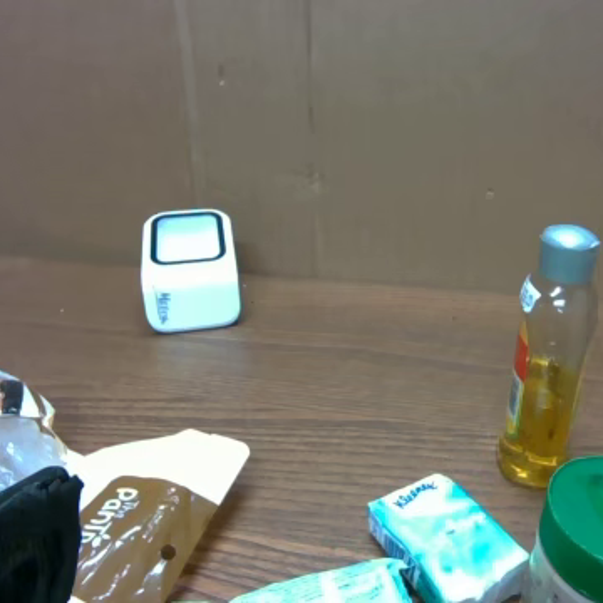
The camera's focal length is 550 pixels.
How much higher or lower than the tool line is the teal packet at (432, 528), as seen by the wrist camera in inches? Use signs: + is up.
-6.1
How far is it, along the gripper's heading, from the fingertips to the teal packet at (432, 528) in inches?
5.3
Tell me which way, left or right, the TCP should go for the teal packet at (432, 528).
right
